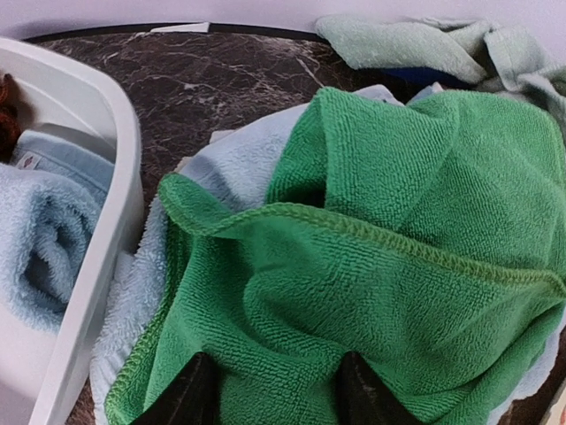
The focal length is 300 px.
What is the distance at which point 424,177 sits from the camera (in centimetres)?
9.4

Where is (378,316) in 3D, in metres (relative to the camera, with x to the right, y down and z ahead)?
(0.032, 0.032, 0.086)

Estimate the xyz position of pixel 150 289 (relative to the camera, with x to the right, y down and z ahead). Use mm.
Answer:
(-51, 32, 116)

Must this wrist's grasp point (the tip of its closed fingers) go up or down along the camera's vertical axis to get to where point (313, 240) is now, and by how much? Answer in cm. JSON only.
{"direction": "up", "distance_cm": 4.4}

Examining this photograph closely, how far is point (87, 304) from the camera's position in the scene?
0.294ft

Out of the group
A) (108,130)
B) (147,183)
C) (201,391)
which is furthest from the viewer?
(147,183)

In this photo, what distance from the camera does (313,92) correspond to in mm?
217

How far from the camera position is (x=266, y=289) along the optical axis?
0.302ft

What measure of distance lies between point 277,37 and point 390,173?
20.5 cm

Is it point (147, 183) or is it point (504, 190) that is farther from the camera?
point (147, 183)

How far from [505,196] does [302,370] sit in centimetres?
9.8

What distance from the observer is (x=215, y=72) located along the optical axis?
220 mm

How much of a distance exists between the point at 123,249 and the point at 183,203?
35mm

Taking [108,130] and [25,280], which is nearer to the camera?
[25,280]

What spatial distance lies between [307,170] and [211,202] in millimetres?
41

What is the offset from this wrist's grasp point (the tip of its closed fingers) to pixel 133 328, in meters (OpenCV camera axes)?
(-0.060, -0.003, 0.019)

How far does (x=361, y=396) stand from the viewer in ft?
0.21

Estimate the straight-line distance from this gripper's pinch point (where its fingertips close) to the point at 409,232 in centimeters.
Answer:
6.4

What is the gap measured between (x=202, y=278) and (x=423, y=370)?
3.18 inches

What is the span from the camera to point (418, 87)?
209mm

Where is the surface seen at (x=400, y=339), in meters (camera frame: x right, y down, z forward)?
(0.040, 0.040, 0.086)

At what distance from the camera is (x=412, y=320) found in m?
0.09

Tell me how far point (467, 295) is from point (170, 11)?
1.098ft

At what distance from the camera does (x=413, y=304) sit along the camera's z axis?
8.5cm

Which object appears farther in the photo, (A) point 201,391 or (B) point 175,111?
(B) point 175,111

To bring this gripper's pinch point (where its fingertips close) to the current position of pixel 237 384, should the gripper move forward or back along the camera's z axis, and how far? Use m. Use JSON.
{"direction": "back", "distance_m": 0.017}

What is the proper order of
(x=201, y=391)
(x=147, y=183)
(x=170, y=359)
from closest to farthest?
1. (x=201, y=391)
2. (x=170, y=359)
3. (x=147, y=183)
